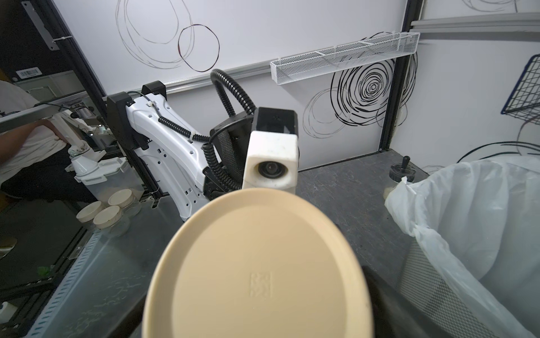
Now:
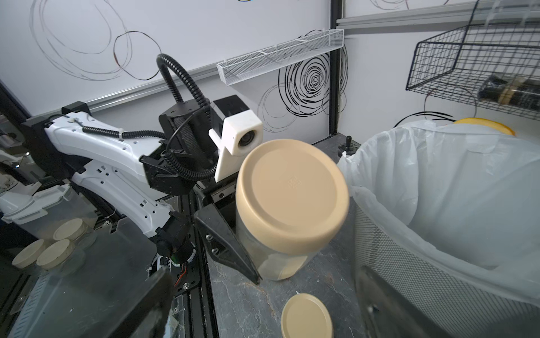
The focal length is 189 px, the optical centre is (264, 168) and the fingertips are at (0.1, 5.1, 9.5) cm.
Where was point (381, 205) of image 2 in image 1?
[454, 258]
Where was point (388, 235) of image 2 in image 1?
[459, 297]
